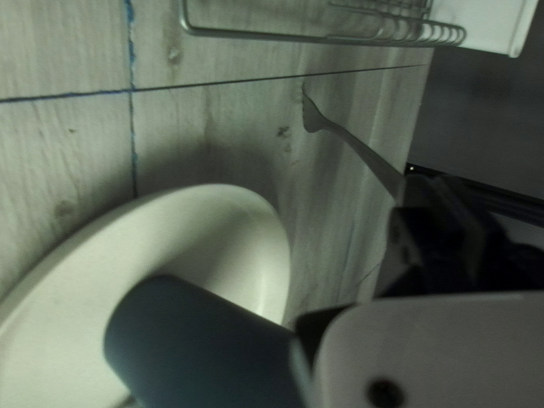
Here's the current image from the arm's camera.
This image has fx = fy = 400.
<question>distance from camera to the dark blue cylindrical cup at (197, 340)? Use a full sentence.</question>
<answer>Seen from the camera, the dark blue cylindrical cup at (197, 340) lies at a depth of 19.3 cm.</answer>
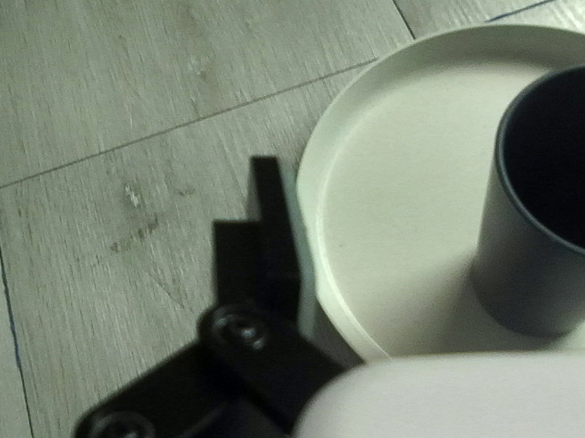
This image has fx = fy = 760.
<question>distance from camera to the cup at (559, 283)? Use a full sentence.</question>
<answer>Seen from the camera, the cup at (559, 283) lies at a depth of 32.9 cm.</answer>
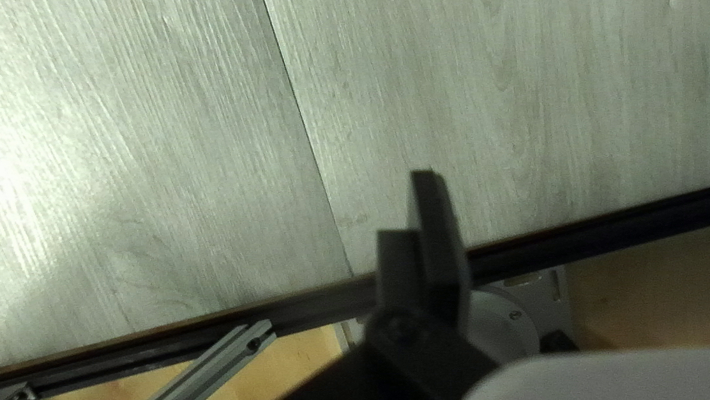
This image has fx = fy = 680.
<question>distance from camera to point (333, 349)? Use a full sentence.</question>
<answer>Seen from the camera, point (333, 349) lies at a depth of 55.3 cm.</answer>
